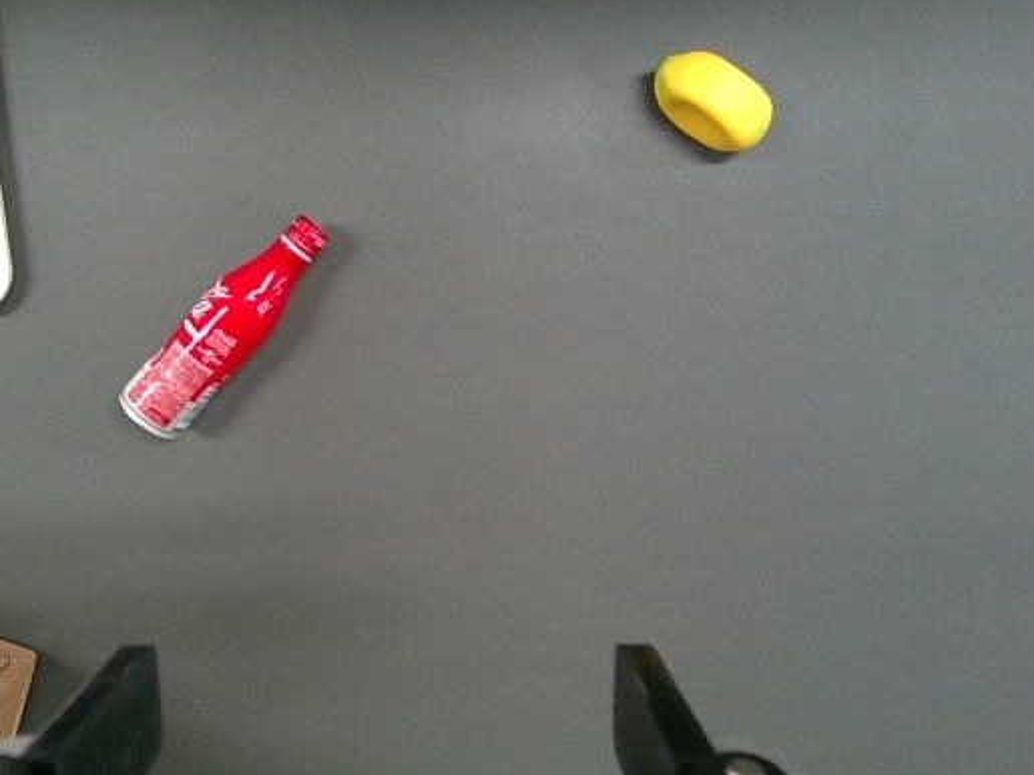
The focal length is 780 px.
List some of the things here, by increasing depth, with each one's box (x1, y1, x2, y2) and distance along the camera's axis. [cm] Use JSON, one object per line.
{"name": "yellow object", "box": [655, 50, 773, 153], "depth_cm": 50.9}
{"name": "red bottle", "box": [118, 217, 327, 440], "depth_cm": 53.3}

